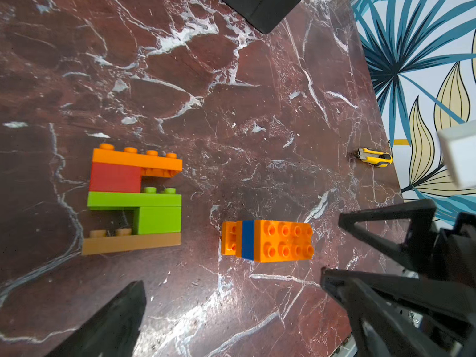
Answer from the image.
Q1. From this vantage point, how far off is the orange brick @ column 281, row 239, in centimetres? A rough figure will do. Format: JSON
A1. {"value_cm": 18}

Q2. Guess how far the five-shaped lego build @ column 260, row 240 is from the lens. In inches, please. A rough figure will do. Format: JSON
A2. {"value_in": 7}

